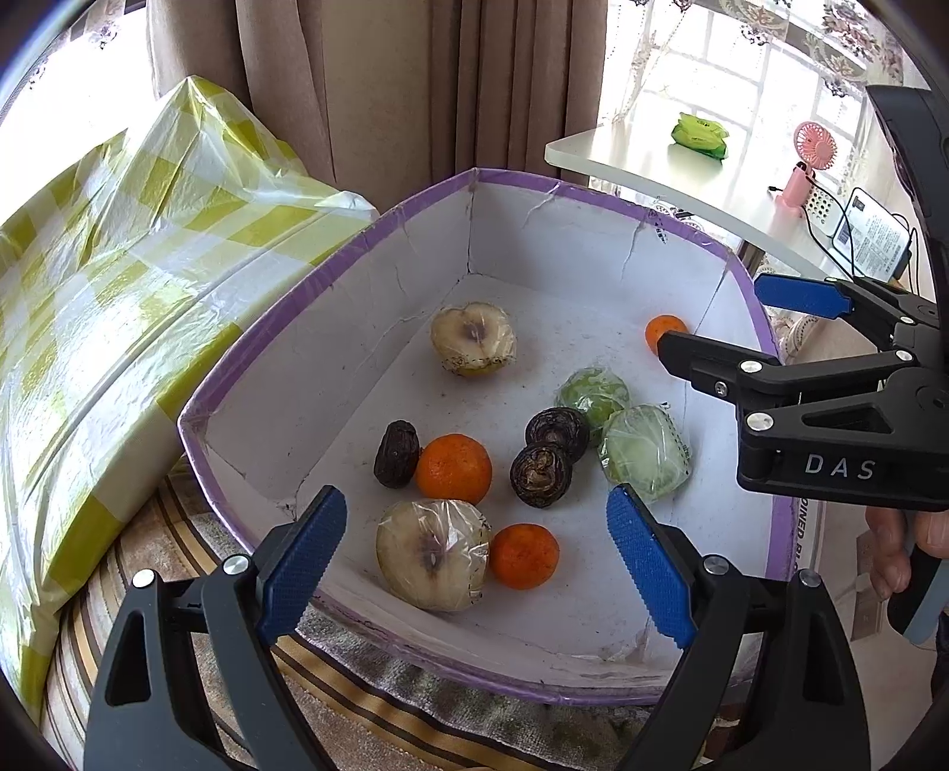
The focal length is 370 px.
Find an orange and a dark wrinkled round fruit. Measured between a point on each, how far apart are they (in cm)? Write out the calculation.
Orange: pixel (452, 470), depth ~ 19.5 cm
Dark wrinkled round fruit: pixel (397, 459), depth ~ 20.3 cm
Offset across the image ~ 3.3 cm
Depth offset = 20.3 - 19.5 = 0.8 cm
Straight-line distance = sqrt(offset across the image**2 + depth offset**2) = sqrt(3.3**2 + 0.8**2) = 3.4 cm
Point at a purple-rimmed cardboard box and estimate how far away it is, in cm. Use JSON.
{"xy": [295, 410], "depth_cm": 19.2}
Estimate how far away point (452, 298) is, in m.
0.338
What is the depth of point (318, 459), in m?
0.230
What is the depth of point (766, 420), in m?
0.069
